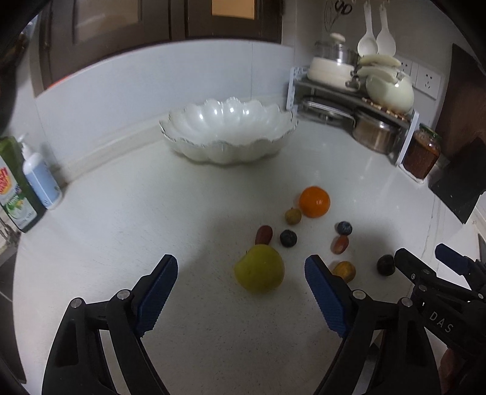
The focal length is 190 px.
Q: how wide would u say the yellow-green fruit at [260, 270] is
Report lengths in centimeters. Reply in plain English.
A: The estimated width of the yellow-green fruit at [260, 270] is 4.6 cm.
